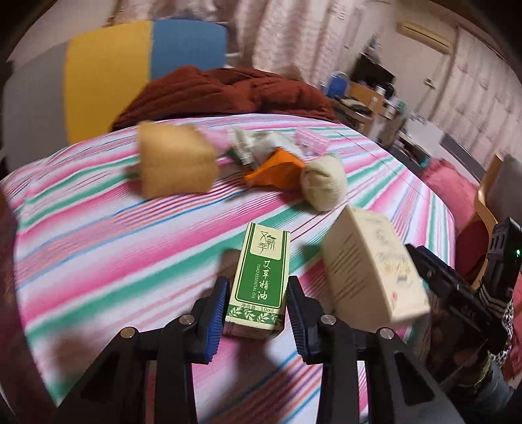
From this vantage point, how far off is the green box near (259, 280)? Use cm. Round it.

~11 centimeters.

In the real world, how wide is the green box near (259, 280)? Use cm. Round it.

~3 centimeters.

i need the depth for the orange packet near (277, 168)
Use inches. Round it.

~8 inches.

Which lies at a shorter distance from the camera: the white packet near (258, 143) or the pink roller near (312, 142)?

The white packet.

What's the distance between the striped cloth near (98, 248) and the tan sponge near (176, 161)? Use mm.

~104 millimeters.

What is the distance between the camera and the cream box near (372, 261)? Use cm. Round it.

~11 centimeters.

